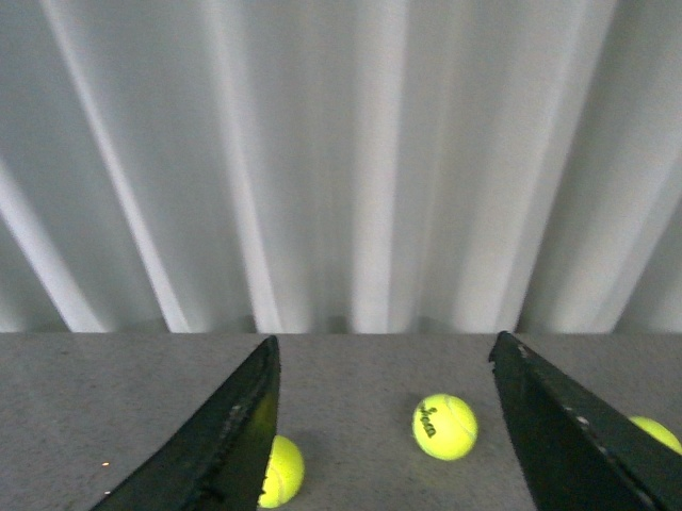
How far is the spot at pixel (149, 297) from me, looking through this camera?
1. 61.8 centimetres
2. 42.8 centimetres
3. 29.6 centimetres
1
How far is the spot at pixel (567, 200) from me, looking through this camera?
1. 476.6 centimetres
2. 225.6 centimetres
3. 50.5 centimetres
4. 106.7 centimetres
3
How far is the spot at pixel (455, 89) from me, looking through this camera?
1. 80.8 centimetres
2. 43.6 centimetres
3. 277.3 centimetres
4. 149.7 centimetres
2
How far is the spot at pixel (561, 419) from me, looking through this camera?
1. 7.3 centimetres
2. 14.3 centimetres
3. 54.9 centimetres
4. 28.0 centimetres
1
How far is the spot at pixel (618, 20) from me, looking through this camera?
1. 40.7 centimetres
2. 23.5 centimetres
1
